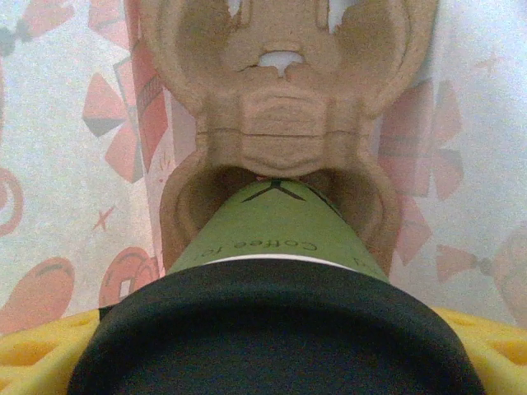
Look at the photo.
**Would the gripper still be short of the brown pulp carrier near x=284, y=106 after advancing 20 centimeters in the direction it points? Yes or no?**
No.

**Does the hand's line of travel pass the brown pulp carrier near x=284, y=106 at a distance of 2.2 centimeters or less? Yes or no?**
No.

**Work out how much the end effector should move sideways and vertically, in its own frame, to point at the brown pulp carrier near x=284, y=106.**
0.7 centimeters right, 4.7 centimeters up.

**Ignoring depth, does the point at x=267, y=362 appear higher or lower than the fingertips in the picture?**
Lower.

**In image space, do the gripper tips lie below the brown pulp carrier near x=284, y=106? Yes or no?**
Yes.

